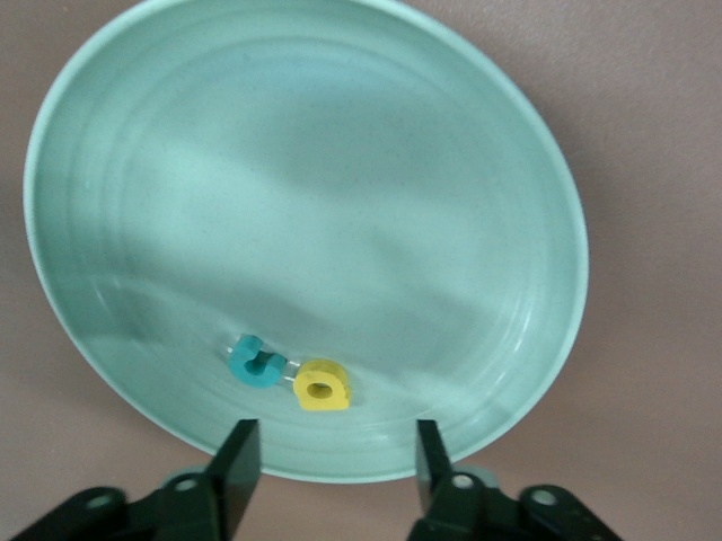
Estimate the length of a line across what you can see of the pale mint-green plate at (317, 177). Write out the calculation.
Physical size ≈ 18.8 cm
Edge pixels: (29, 241), (586, 241)
Size in pixels = 586 - 29 = 557 px
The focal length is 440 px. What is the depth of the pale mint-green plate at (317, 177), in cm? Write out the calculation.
Depth = focal length · physical size / size in pixels = 440 · 18.8 / 557 = 14.9 cm
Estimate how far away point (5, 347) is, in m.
0.222
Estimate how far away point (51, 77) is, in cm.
15.4
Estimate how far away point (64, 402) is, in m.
0.237
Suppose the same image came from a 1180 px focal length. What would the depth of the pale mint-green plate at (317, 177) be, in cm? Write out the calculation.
Depth = focal length · physical size / size in pixels = 1180 · 18.8 / 557 = 39.8 cm
